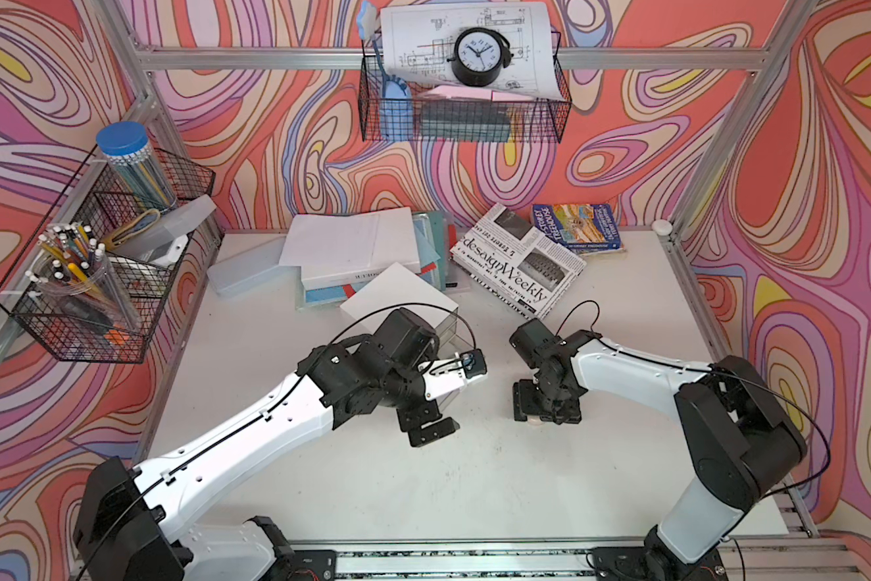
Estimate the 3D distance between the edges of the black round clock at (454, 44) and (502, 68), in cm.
9.0
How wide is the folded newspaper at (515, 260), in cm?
23.6
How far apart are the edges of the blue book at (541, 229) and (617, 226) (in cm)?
18.3
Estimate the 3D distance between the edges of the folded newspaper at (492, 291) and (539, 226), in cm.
19.6
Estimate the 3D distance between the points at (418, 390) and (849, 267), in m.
0.704
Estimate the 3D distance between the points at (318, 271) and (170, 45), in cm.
51.4
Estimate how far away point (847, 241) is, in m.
0.756
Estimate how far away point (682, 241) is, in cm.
126.2
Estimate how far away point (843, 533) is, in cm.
77.2
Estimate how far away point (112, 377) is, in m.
0.869
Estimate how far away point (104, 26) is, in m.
0.839
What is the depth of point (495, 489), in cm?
83.9
